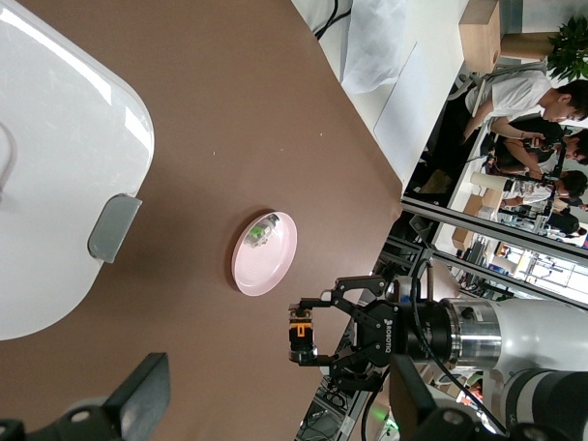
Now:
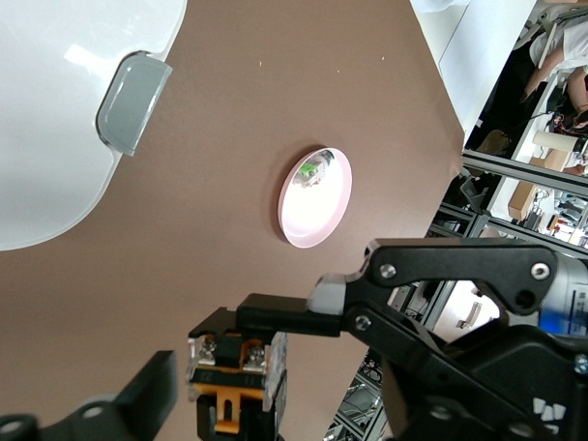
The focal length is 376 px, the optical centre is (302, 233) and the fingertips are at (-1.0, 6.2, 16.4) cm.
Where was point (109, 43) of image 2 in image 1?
[99, 193]
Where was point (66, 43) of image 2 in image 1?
[70, 201]
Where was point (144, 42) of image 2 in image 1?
[123, 188]
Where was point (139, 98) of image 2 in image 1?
[118, 224]
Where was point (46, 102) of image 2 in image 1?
[55, 238]
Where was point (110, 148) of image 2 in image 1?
[96, 259]
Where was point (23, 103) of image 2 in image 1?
[40, 242]
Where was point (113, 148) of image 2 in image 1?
[99, 259]
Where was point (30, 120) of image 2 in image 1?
[43, 251]
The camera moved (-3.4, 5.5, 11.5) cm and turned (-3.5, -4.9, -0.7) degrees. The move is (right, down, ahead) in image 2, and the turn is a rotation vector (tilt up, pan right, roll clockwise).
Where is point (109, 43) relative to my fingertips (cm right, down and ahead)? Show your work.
Match in image 1: (99, 193)
Lens distortion: small
Corrected for the turn = (99, 193) rotated by (3.5, 4.9, 0.7) degrees = (138, 169)
Shift in y = 169 − 43 = 126 px
Pixels from centre = 169 − 233 = -64 px
Depth = (focal length × move down − pixels from centre × move ahead) / shift = (376 × 5.5 − (-64) × 11.5) / 126 = (2068 − (-736)) / 126 = 2804 / 126 = 22.3 cm
Right of the camera ≈ -11.6 cm
Down from the camera ≈ -11.4 cm
From the fingertips = (right, down, depth) − fingertips = (-11.6, -11.4, 22.3) − (-1.0, 6.2, 16.4) = (-10.6, -17.6, 5.9) cm
Between the fingers? no
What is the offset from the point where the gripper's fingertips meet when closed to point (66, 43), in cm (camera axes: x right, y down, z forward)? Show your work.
Match in image 1: (70, 201)
Lens distortion: small
Corrected for the turn = (70, 201) rotated by (3.5, 4.9, 0.7) degrees = (111, 177)
Shift in y = 177 − 43 = 134 px
Pixels from centre = 177 − 233 = -56 px
Depth = (focal length × move down − pixels from centre × move ahead) / shift = (376 × 5.5 − (-56) × 11.5) / 134 = (2068 − (-644)) / 134 = 2712 / 134 = 20.2 cm
Right of the camera ≈ -12.9 cm
Down from the camera ≈ -10.4 cm
From the fingertips = (right, down, depth) − fingertips = (-12.9, -10.4, 20.2) − (-1.0, 6.2, 16.4) = (-11.9, -16.6, 3.8) cm
Between the fingers? no
